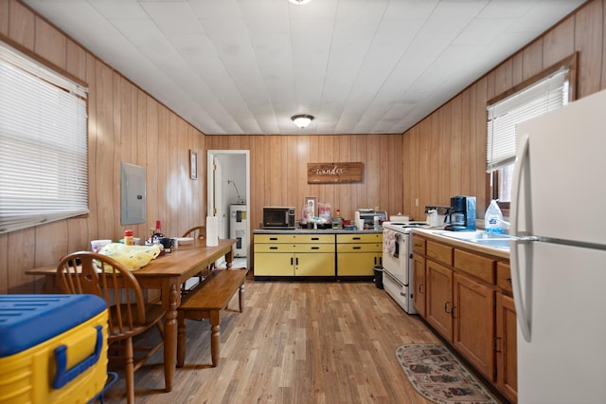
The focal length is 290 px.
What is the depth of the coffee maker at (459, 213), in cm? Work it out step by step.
Edges: (460, 195), (460, 231)
True size: about 32.9 cm
Apparent size = 231 - 195 = 36 px
Depth = focal length * true size / apparent size = 290 * 32.9 / 36 = 265.0 cm
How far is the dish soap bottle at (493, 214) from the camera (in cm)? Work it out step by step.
Edges: (494, 199), (492, 233)
True size: about 28.2 cm
Apparent size = sqrt((494 - 492)^2 + (233 - 199)^2) = 34 px
Depth = focal length * true size / apparent size = 290 * 28.2 / 34 = 240.5 cm
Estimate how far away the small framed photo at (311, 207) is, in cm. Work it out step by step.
Edges: (310, 197), (310, 218)
True size: about 36.4 cm
Apparent size = 218 - 197 = 21 px
Depth = focal length * true size / apparent size = 290 * 36.4 / 21 = 502.7 cm
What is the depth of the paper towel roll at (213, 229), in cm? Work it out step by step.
Edges: (212, 215), (212, 246)
True size: about 28.1 cm
Apparent size = 246 - 215 = 31 px
Depth = focal length * true size / apparent size = 290 * 28.1 / 31 = 262.9 cm
